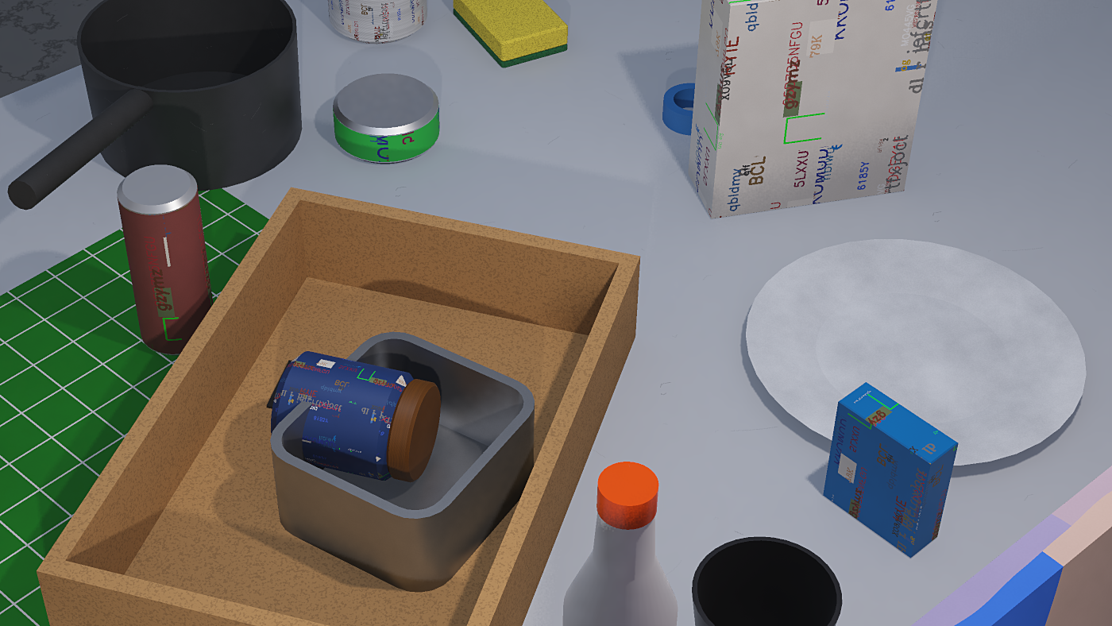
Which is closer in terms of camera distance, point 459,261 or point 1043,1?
point 459,261

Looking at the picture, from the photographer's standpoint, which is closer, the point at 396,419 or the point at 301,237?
the point at 396,419

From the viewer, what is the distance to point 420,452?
3.959 feet

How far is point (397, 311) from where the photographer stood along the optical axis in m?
1.356

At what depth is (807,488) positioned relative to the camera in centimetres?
123.5

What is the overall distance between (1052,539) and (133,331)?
0.785 meters

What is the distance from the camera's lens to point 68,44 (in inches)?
115.17

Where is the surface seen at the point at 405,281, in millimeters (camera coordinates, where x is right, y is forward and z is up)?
(-109, 1358, 23)

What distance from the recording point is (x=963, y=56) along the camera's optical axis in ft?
5.344

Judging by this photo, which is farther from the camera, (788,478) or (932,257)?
(932,257)

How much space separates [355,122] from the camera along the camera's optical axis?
58.18 inches

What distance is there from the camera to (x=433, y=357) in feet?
4.027

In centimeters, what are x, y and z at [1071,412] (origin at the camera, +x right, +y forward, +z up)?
(35.0, 127.3, -6.8)

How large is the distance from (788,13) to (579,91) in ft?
0.921

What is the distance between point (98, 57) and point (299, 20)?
8.42 inches

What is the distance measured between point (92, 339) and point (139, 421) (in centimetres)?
18.8

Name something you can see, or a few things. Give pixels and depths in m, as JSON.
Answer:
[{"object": "can", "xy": [165, 254], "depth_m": 1.256}, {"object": "pot", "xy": [181, 121], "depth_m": 1.418}]

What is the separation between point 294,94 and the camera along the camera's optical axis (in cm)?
148.3
